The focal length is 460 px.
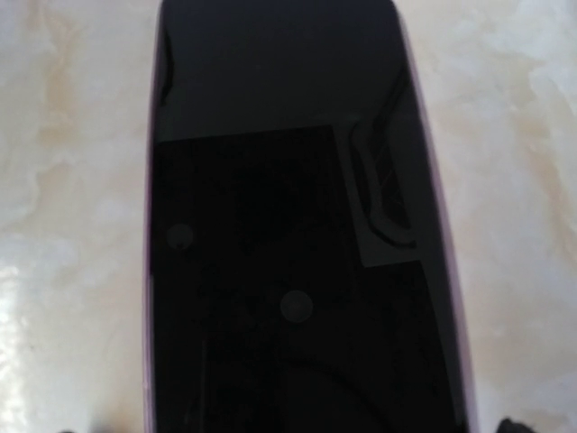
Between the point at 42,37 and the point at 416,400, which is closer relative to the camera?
the point at 416,400

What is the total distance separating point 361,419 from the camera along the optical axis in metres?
0.099

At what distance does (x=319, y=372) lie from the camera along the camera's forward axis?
100mm

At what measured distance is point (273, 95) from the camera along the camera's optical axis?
12.5 centimetres

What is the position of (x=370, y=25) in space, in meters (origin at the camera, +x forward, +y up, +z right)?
(0.134, 0.059, 0.026)

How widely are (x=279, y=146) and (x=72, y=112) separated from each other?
59 millimetres

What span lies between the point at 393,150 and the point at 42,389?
10.8 centimetres

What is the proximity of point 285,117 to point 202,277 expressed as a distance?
4.8cm

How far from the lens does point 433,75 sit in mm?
131

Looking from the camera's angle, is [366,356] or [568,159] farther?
[568,159]

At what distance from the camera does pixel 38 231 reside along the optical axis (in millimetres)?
110

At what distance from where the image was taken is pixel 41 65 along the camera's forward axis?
0.125 m

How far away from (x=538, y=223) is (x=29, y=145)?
144mm

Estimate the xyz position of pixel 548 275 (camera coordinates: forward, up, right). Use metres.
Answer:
(0.115, -0.016, 0.073)

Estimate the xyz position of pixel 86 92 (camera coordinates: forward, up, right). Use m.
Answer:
(0.123, 0.035, -0.056)

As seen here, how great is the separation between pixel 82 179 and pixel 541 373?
13.1 cm

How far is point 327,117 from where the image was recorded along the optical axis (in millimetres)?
123

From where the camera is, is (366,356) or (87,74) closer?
(366,356)

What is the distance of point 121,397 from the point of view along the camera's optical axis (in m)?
0.100

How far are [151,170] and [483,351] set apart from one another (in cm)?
9.7

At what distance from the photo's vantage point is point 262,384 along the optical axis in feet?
0.327
